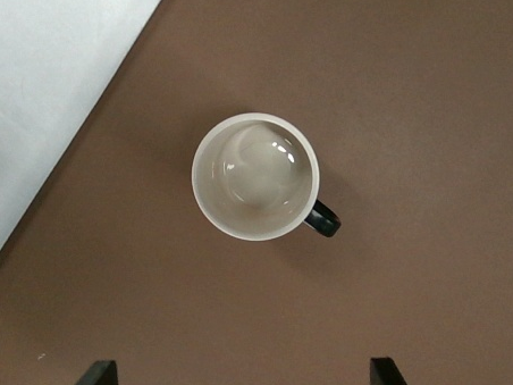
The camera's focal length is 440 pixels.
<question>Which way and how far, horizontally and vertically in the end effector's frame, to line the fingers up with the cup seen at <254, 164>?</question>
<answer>0.4 cm left, 7.0 cm up</answer>
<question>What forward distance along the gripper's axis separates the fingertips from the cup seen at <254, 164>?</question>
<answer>25.0 cm</answer>
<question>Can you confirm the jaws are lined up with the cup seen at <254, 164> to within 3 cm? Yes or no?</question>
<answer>no</answer>
